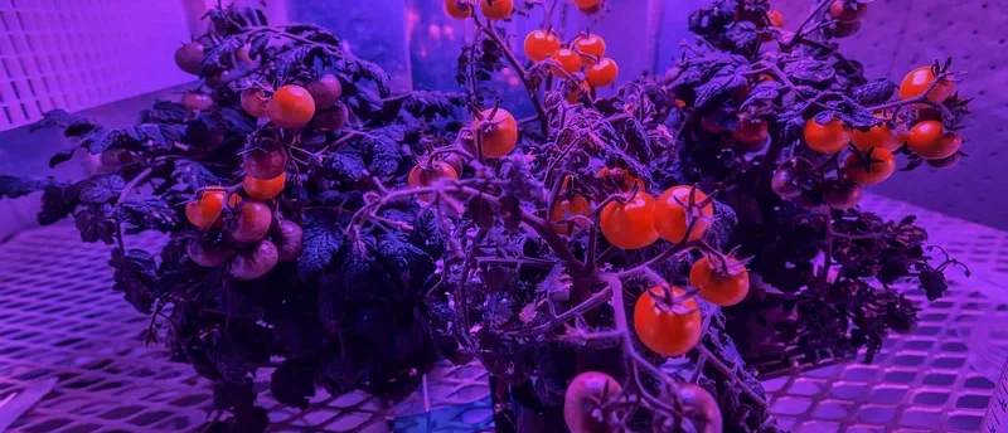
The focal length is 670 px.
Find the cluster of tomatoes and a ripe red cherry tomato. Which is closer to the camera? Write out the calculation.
Cluster of tomatoes: pixel (261, 183), depth ≈ 32.8 cm
Ripe red cherry tomato: pixel (668, 324), depth ≈ 21.3 cm
Comparison: 21.3 < 32.8
Answer: ripe red cherry tomato
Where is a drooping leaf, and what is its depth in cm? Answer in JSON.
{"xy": [319, 243], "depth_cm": 35.4}
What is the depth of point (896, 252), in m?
0.399
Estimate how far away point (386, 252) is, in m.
0.352
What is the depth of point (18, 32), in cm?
44.7
